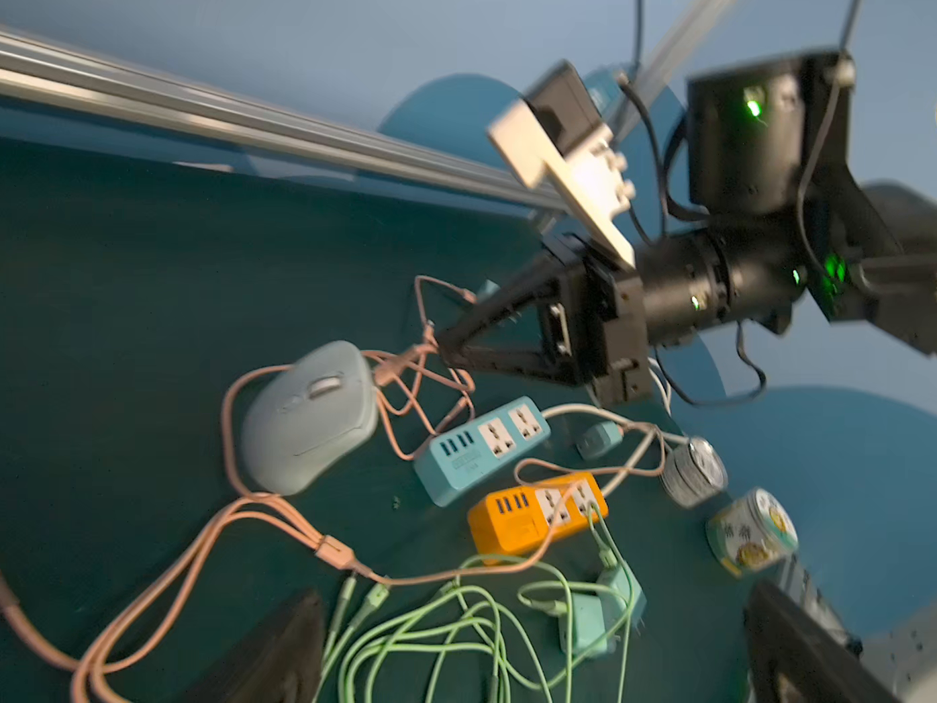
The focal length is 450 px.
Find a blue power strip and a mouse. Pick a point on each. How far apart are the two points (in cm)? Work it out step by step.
Blue power strip: at (473, 449), depth ≈ 40.7 cm
Mouse: at (312, 415), depth ≈ 24.9 cm
Gap in the image plane ≈ 8.8 cm
Depth gap = 40.7 - 24.9 = 15.8 cm
Total distance = √(gap in the image plane² + depth gap²) = √(8.8² + 15.8²) = 18.1 cm
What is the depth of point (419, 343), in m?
0.473
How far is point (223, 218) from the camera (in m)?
0.416
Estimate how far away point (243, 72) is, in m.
0.423
